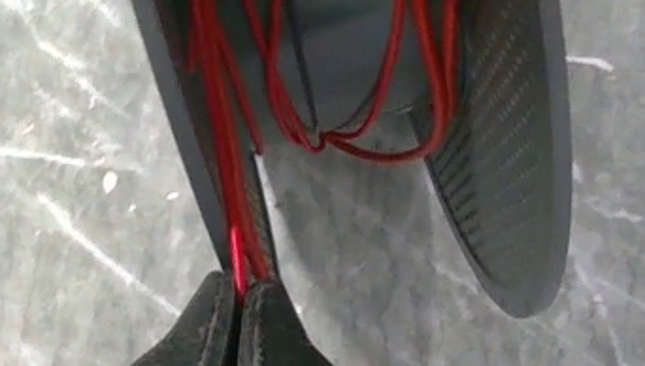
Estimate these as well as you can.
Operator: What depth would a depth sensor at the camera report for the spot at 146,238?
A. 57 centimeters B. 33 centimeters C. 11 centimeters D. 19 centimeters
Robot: B. 33 centimeters
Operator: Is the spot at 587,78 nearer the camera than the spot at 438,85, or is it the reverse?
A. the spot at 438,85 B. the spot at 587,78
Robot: A. the spot at 438,85
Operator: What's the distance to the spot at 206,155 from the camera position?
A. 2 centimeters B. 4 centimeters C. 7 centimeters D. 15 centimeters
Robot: D. 15 centimeters
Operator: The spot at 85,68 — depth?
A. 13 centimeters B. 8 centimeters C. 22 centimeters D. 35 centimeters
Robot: D. 35 centimeters
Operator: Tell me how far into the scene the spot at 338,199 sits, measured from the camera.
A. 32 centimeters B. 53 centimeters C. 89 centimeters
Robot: A. 32 centimeters
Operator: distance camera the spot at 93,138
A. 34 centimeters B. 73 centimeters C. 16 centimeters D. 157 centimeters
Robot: A. 34 centimeters
